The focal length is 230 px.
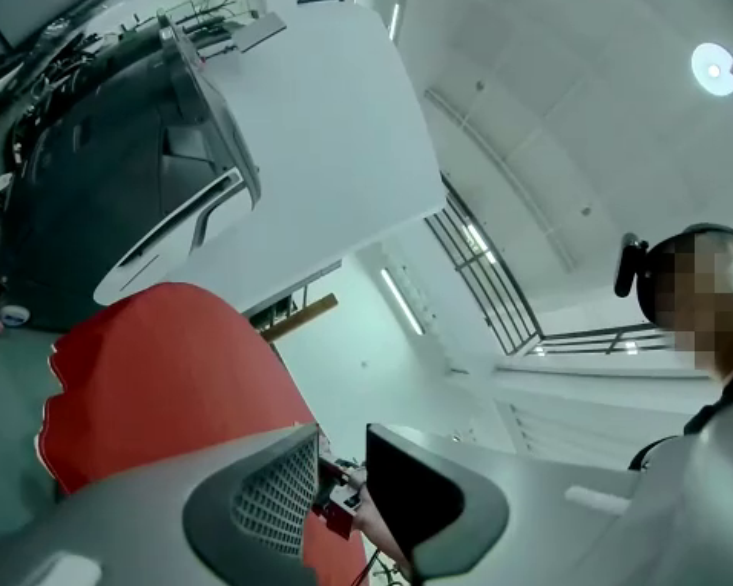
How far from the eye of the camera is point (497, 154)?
14.716ft

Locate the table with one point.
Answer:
[155, 373]

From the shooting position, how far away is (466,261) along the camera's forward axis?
10.341ft

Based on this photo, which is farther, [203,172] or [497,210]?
[497,210]

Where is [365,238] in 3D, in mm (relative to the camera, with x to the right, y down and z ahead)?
(-2, -302, 1273)

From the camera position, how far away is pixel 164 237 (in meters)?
0.640

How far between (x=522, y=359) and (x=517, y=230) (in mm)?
3740

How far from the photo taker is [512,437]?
100.14 inches

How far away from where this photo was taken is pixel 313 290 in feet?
12.842

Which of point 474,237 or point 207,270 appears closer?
point 207,270

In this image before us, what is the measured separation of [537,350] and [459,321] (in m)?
1.268

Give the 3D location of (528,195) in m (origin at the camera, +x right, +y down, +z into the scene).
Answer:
(3.416, -2.093, 4.298)

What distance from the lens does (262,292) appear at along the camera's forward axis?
3.688 feet

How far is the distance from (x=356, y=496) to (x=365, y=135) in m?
1.811

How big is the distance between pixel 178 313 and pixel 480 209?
21.524ft

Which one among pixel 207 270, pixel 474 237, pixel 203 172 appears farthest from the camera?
pixel 474 237

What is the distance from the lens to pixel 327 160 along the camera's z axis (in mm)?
1337

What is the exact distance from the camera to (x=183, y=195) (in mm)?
579
